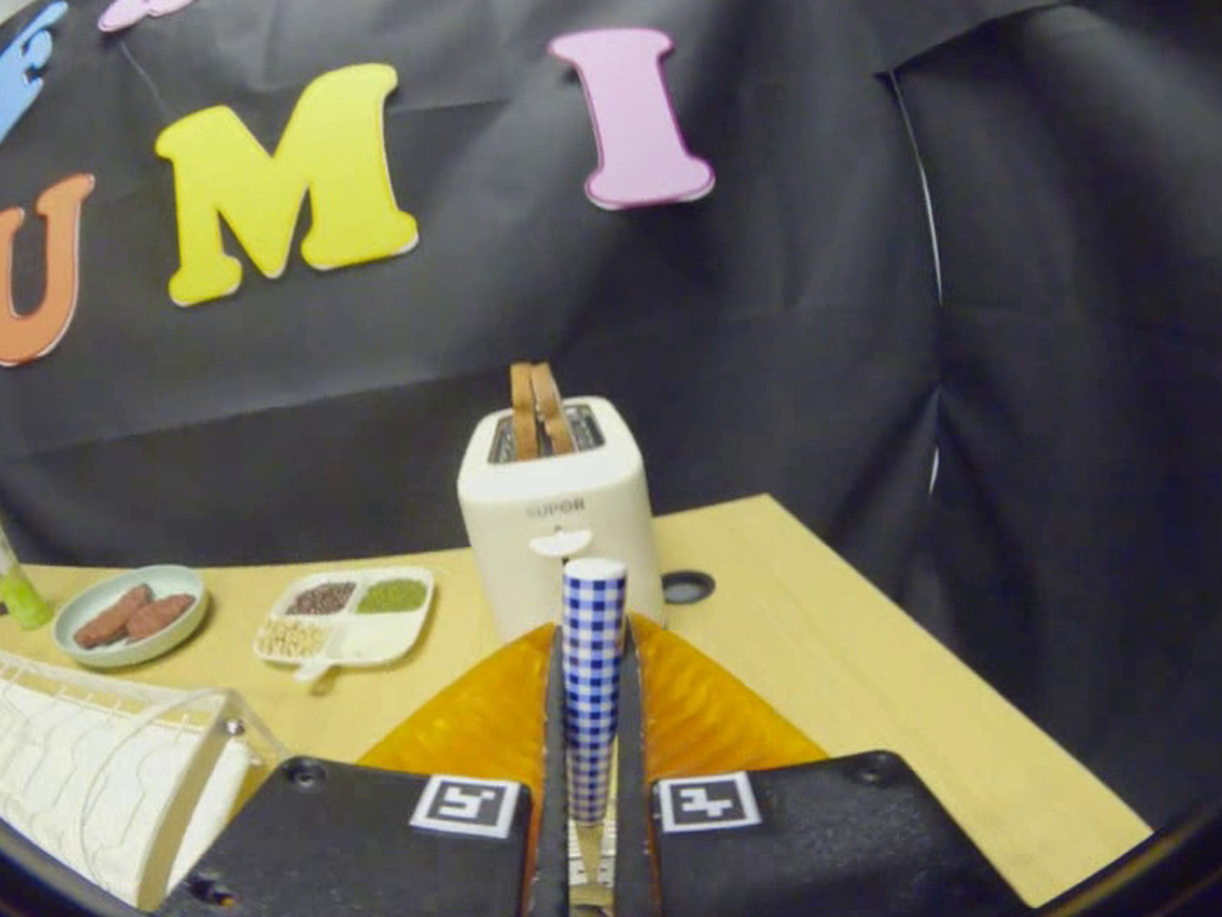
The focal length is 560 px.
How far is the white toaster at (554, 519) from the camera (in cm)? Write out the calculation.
Real span ≈ 12.1 cm
Edge pixels: (469, 534), (650, 504)
Span in pixels = sqrt((650 - 469)^2 + (534 - 504)^2) = 183 px
Depth = focal length * real span / span in pixels = 560 * 12.1 / 183 = 37.0 cm
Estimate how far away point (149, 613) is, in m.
0.434
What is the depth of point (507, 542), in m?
0.355
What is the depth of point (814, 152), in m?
0.668
